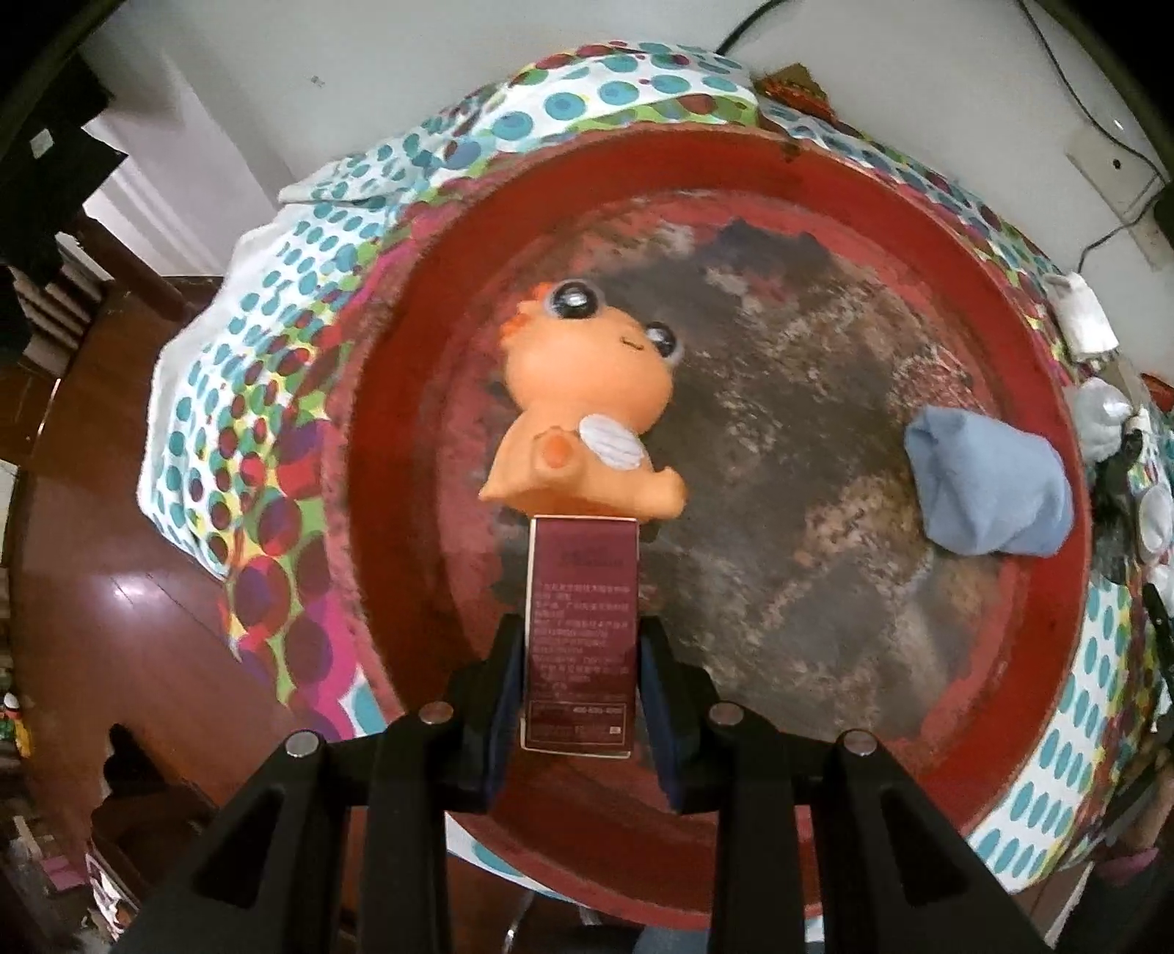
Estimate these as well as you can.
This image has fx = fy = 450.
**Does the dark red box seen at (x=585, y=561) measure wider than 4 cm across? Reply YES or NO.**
NO.

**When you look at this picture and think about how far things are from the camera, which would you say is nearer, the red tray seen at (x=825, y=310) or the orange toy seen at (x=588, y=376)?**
The closer one is the orange toy.

